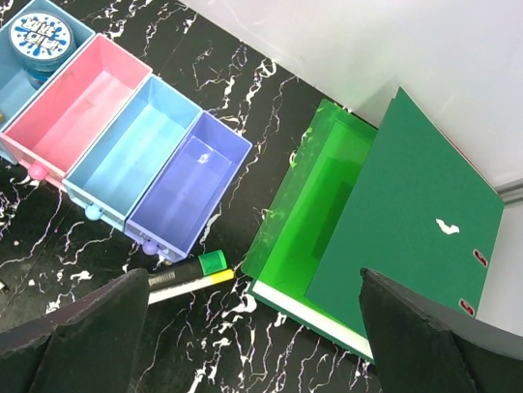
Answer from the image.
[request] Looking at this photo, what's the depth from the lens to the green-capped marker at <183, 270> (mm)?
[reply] approx. 478 mm
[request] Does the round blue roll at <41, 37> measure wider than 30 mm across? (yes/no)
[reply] yes
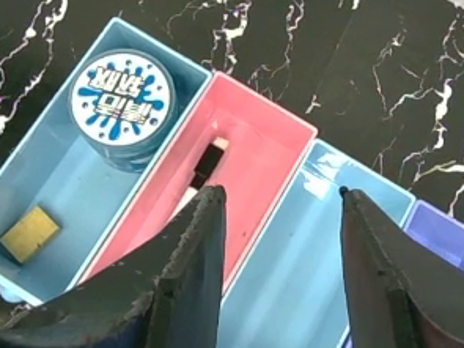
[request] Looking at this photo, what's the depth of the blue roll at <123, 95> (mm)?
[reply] approx. 372 mm
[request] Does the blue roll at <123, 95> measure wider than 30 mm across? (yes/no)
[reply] yes
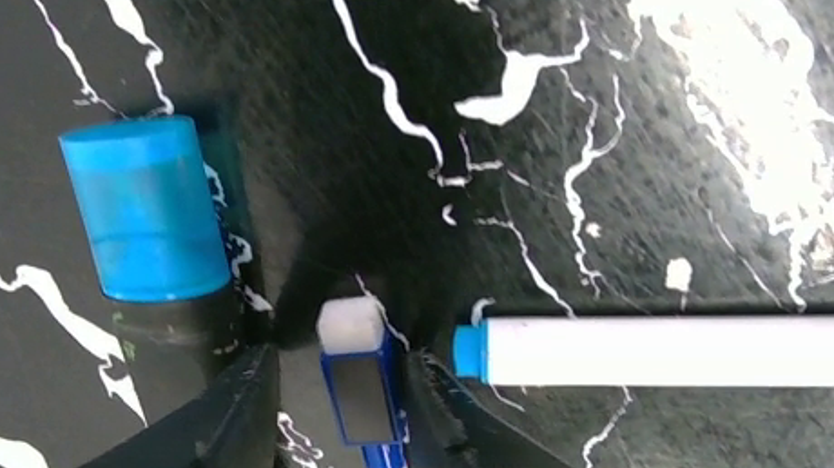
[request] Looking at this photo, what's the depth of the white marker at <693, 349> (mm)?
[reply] approx. 136 mm
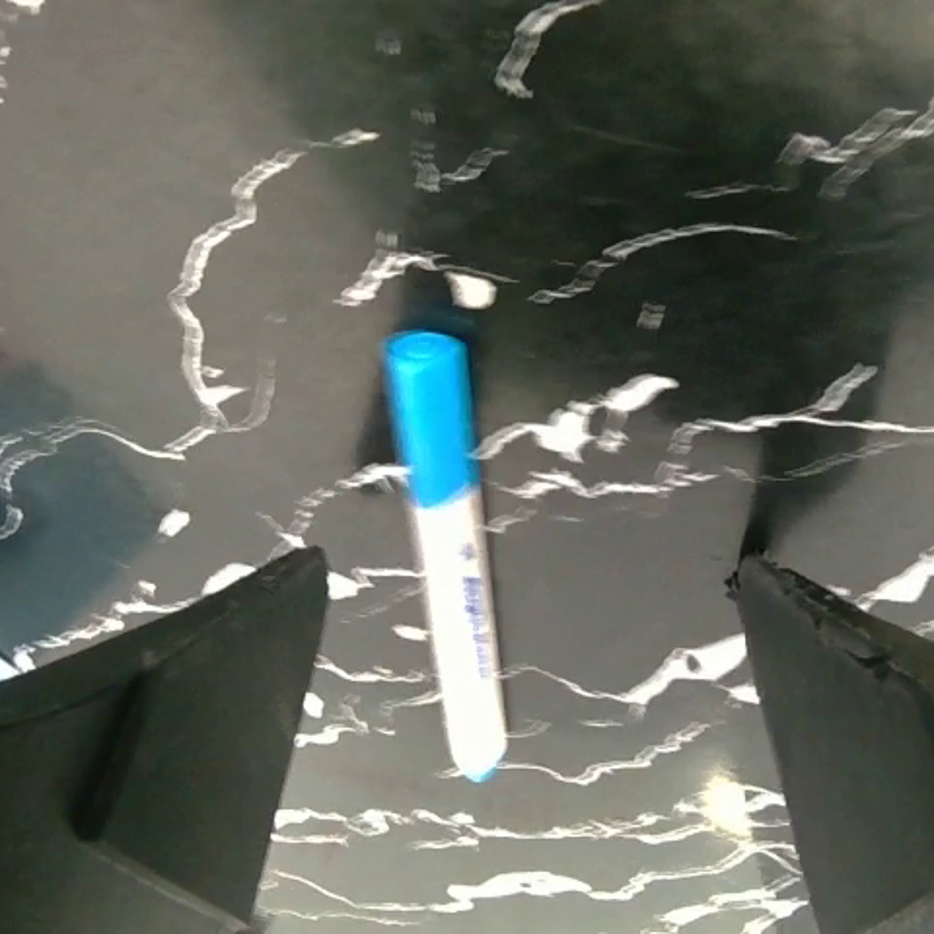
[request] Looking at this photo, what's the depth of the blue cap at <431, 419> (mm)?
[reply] approx. 133 mm
